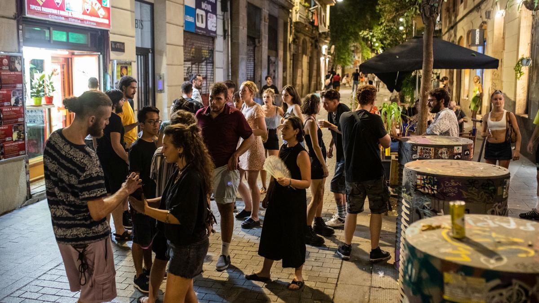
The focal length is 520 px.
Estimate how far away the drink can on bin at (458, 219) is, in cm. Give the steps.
Endpoints: (457, 200), (457, 238)
True size: about 17.7 cm
Size in the image = 238 - 200 = 38 px
Distance = focal length * true size / size in the image = 520 * 17.7 / 38 = 242.2 cm
